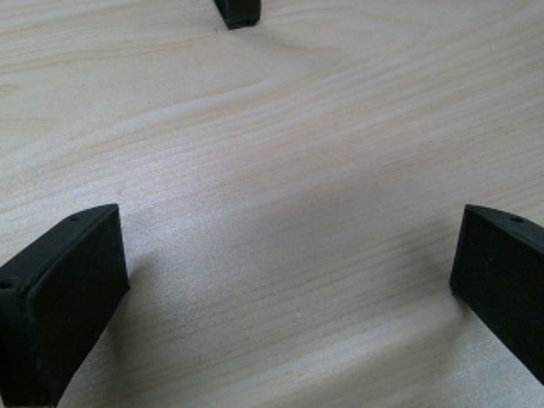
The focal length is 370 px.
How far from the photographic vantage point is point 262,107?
130mm

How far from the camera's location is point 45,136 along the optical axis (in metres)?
0.120

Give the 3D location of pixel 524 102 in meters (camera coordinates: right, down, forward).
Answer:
(0.092, -0.037, 0.137)

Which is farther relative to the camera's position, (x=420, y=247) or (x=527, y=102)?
(x=527, y=102)

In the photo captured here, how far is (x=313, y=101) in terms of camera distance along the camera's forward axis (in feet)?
0.435

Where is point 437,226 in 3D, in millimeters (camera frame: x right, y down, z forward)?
(49, 7, 112)

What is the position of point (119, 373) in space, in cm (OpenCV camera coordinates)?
(-3.7, 4.2, 8.9)

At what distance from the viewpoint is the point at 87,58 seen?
0.138 metres

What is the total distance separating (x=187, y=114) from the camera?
0.127 metres

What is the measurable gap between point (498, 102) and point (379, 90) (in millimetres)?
43

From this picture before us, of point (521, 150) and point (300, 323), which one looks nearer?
point (300, 323)

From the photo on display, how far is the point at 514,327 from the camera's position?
0.076 meters

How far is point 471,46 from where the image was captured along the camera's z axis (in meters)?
0.150

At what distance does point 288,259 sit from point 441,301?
43mm

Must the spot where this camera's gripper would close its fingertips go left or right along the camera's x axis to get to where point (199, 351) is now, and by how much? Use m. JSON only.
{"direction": "left", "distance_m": 0.023}

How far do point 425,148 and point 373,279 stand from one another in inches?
2.01

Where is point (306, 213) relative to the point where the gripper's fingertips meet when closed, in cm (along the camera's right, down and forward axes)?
(0.6, -0.5, -0.2)

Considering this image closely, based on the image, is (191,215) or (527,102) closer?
(191,215)

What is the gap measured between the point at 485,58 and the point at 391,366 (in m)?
0.124

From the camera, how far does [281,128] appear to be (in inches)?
4.97

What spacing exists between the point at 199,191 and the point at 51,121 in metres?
0.060

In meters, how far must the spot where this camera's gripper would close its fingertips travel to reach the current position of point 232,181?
0.023

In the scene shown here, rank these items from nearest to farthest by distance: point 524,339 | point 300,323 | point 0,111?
point 524,339, point 300,323, point 0,111

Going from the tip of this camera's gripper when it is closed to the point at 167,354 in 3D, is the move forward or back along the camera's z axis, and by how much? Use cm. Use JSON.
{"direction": "back", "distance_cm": 2.2}

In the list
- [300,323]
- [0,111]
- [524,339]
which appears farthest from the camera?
[0,111]

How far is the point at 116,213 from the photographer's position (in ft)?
0.270
